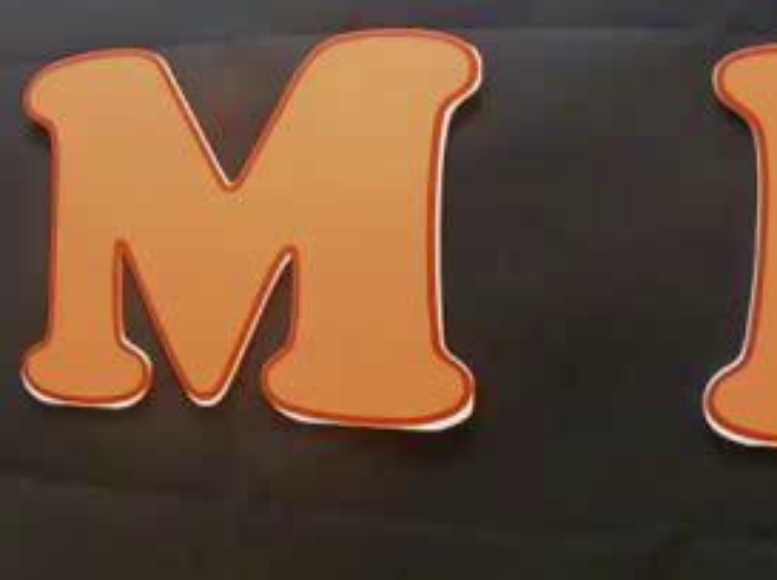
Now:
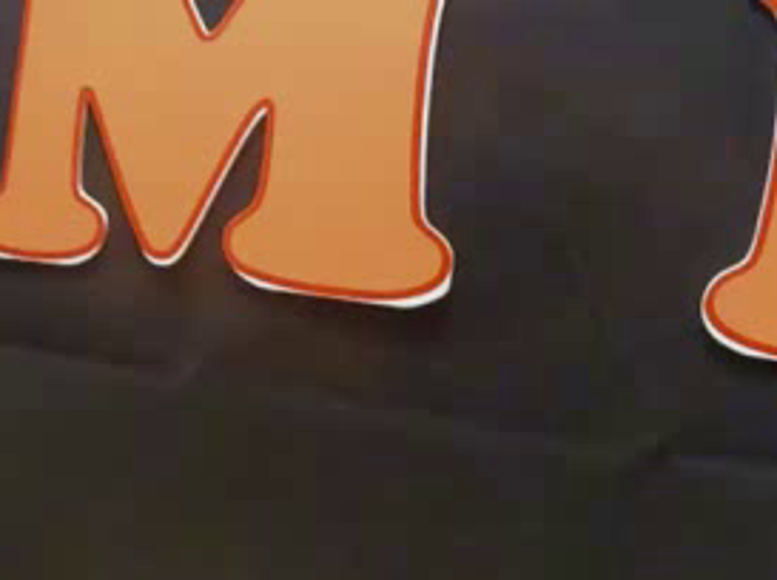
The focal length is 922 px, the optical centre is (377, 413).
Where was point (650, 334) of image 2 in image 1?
[659, 433]
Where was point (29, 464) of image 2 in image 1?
out of view
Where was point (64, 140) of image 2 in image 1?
[103, 291]
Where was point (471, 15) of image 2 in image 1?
[470, 152]
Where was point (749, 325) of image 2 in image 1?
[749, 418]
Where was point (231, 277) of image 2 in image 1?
[273, 412]
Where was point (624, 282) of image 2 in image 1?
[631, 389]
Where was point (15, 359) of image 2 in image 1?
[75, 490]
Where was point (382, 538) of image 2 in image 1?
out of view
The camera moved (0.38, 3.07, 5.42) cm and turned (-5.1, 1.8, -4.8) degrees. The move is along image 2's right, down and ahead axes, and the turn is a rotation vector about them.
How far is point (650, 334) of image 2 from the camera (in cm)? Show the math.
Match in image 1: (659, 433)
Lens distortion: too large to triangulate
Estimated depth: about 52.8 cm
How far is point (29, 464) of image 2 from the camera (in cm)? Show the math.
Match in image 1: out of view, so can't triangulate
Estimated depth: about 67.5 cm
